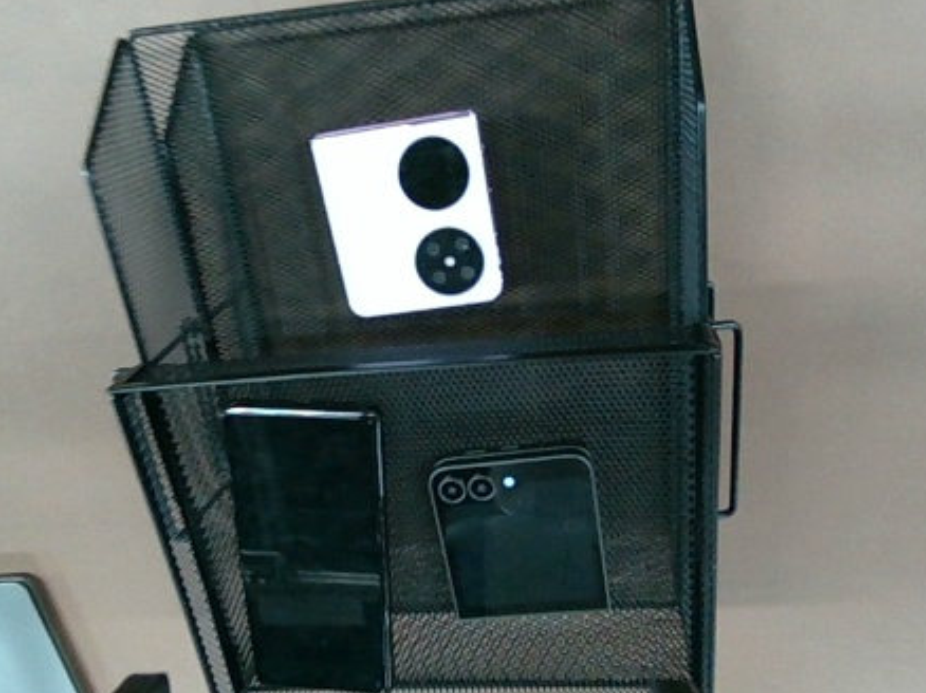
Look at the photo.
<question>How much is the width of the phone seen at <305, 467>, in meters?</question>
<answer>Somewhere near 0.070 m.</answer>
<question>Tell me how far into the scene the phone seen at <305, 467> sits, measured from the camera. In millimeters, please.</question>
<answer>Looks like 365 mm.</answer>
